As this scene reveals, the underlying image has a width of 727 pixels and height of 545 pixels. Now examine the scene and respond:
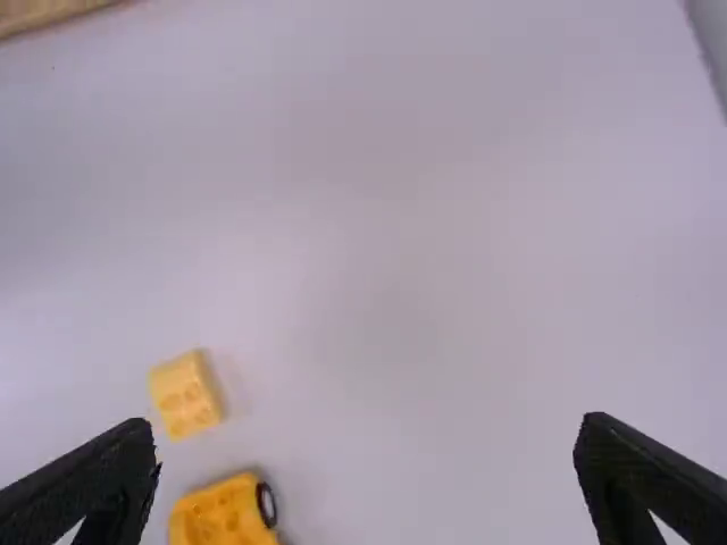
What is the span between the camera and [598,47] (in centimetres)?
30.5

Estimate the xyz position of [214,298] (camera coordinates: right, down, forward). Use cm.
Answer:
(-9.8, 1.3, 28.8)

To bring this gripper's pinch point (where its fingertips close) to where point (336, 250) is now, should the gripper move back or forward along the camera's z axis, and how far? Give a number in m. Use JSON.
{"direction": "forward", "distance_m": 0.198}

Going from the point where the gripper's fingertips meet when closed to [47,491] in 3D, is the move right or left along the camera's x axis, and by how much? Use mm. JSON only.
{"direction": "left", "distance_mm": 47}

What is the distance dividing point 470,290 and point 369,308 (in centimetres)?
6.8

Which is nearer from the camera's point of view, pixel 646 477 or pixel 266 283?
pixel 646 477

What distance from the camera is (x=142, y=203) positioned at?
0.942ft

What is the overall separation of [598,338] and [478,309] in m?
0.085

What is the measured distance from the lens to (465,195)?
298 mm

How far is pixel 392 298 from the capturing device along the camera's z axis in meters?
0.294

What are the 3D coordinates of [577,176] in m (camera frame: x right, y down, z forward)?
(0.145, -0.069, 0.302)

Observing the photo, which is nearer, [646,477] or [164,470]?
[646,477]

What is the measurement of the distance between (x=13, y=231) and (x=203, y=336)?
139 millimetres

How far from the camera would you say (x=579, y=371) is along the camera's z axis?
300mm

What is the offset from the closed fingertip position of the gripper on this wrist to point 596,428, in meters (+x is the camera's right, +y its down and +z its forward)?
(0.045, -0.005, -0.008)

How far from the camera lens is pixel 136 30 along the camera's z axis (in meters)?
0.289

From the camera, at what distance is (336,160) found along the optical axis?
294 mm

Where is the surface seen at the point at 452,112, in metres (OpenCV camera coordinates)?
(0.059, -0.111, 0.298)

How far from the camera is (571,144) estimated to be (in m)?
0.303

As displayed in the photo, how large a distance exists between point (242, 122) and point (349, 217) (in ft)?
0.308

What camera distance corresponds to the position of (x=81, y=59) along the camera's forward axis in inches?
11.28

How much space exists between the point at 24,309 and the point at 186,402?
0.125 m

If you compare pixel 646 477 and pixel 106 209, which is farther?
pixel 106 209

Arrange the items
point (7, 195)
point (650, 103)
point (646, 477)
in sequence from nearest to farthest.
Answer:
point (646, 477) < point (7, 195) < point (650, 103)

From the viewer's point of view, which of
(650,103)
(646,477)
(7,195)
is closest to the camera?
(646,477)

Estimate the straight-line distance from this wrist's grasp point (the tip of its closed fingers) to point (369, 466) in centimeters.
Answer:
21.5

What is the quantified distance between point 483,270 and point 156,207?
0.218 metres
